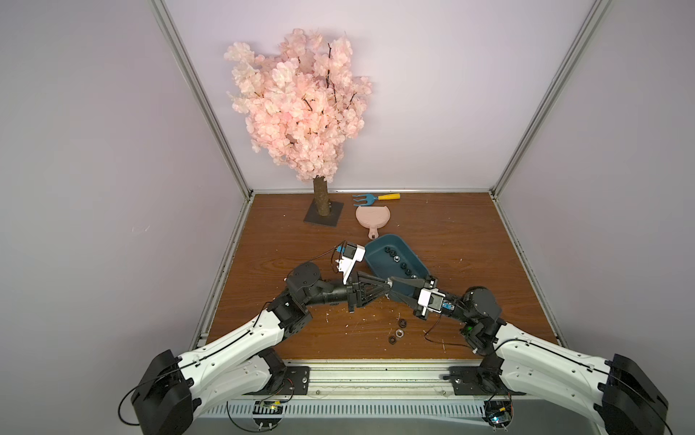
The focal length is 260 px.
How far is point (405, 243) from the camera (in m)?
0.970
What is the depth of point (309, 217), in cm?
114.7
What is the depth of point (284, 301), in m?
0.593
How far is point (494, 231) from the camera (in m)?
1.092
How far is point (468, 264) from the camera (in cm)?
99.1
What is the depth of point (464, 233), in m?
1.090
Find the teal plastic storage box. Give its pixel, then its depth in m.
(387, 253), 1.015 m
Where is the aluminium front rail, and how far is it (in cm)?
(331, 380), 76.7 cm
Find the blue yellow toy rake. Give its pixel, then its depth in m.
(369, 200), 1.184 m
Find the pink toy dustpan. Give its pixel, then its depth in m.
(373, 218), 1.133 m
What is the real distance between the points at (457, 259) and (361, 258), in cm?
55.3
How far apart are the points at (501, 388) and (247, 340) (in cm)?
61.3
